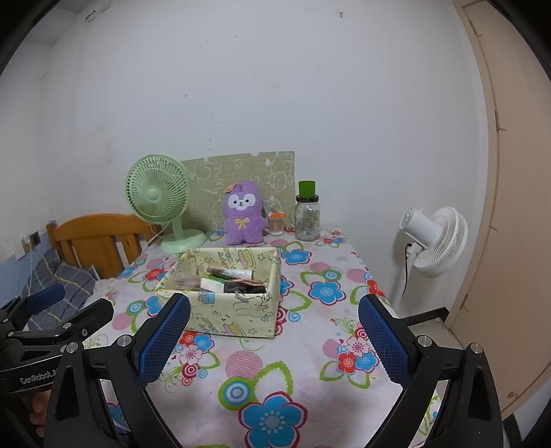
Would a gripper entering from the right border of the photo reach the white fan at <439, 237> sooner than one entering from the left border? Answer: Yes
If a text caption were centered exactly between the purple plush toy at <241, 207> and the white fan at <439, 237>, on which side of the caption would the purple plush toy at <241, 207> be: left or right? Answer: Left
